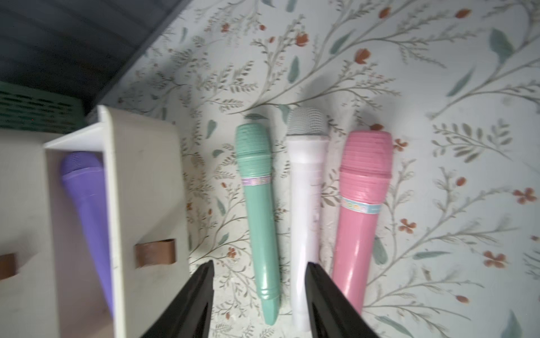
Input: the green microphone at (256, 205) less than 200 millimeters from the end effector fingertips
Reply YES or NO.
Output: YES
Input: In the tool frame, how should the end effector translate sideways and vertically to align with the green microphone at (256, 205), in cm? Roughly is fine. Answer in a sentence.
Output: The alignment correction needed for the green microphone at (256, 205) in the gripper's own frame is 1 centimeter left and 6 centimeters down.
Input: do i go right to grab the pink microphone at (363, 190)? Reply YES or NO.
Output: YES
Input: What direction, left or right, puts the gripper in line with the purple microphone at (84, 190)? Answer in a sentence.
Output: The purple microphone at (84, 190) lies to the gripper's left.
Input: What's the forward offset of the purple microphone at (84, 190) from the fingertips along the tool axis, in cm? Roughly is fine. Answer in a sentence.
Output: Projected onto the approach axis, the distance from the fingertips to the purple microphone at (84, 190) comes to 14 centimeters.
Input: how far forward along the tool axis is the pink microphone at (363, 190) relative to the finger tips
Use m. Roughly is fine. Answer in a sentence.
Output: The along-axis distance from the fingertips to the pink microphone at (363, 190) works out to 0.08 meters.
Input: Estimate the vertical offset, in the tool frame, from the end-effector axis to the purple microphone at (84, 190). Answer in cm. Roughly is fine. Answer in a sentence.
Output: The gripper's vertical error to the purple microphone at (84, 190), expressed in its own frame, is 5 centimeters down.
